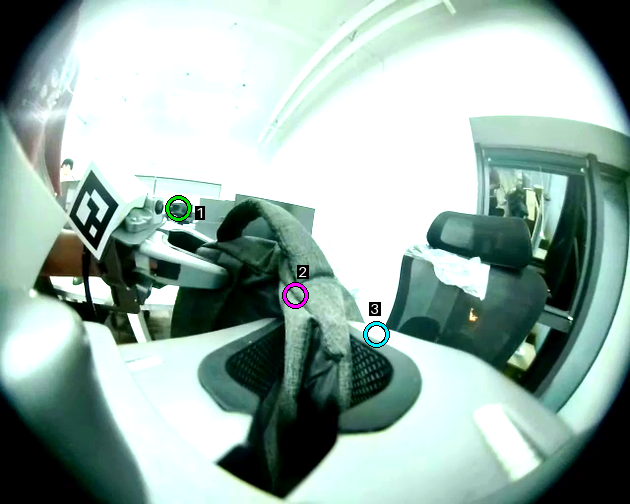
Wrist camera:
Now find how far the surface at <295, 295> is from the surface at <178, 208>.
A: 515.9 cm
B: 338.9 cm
B
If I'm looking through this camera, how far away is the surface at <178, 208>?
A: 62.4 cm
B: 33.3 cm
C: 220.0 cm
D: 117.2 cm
C
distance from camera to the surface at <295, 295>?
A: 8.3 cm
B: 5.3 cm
A
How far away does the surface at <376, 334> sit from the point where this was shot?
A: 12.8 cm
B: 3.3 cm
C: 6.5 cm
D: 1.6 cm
C
